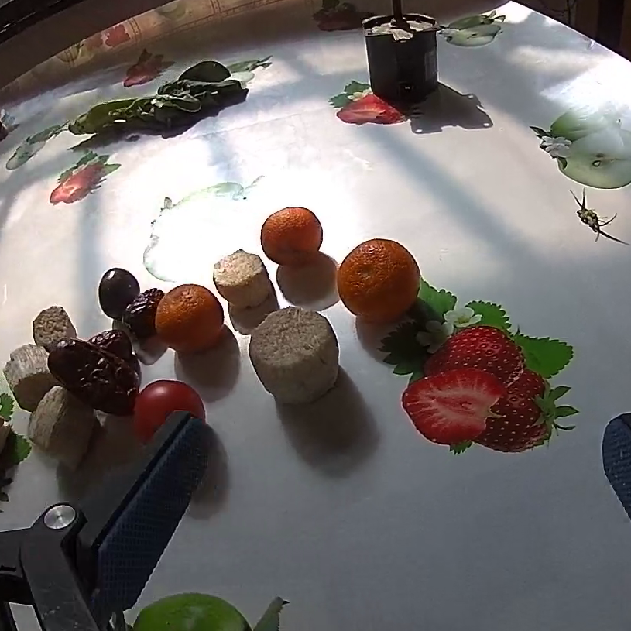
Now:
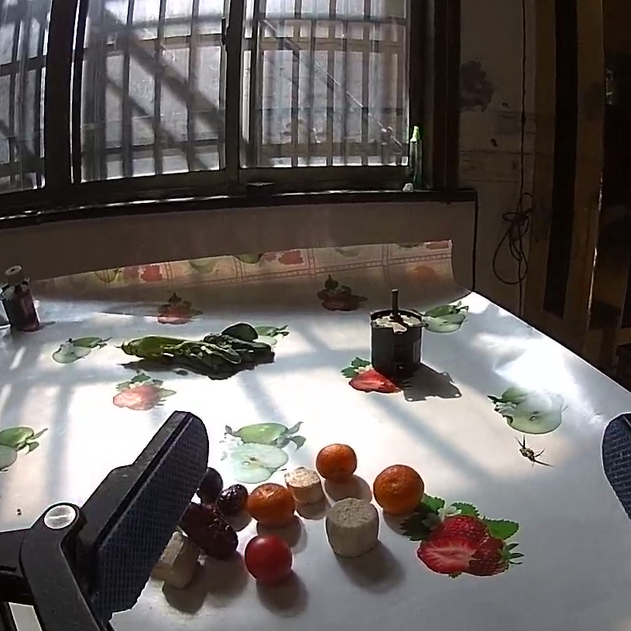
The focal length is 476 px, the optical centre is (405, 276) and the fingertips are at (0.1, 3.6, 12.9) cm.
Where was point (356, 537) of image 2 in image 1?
[293, 379]
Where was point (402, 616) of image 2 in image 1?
[367, 527]
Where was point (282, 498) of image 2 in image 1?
[199, 310]
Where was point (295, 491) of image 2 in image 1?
[225, 291]
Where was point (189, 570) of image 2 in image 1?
[83, 438]
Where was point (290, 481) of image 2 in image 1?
[219, 276]
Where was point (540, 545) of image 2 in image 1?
[605, 391]
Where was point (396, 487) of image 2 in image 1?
[370, 280]
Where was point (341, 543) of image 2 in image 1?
[276, 388]
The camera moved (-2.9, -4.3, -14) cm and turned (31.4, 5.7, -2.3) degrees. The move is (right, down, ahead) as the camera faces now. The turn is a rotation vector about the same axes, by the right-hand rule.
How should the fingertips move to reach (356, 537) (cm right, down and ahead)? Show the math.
Same point in image 1: (293, 379)
Lens distortion: too large to triangulate
Estimated depth ~ 26.1 cm
Right of the camera ~ -3.0 cm
Down from the camera ~ 16.0 cm
From the fingertips = (right, down, depth) - fingertips = (-3.0, 16.0, 26.1) - (0.1, 3.6, 12.9) = (-3.1, 12.4, 13.2) cm
Between the fingers? no
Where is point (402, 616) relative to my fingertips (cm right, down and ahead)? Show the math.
Same point in image 1: (367, 527)
Lens distortion: too large to triangulate
Estimated depth ~ 22.1 cm
Right of the camera ~ -0.1 cm
Down from the camera ~ 19.4 cm
From the fingertips = (right, down, depth) - fingertips = (-0.1, 19.4, 22.1) - (0.1, 3.6, 12.9) = (-0.2, 15.8, 9.2) cm
Between the fingers? no
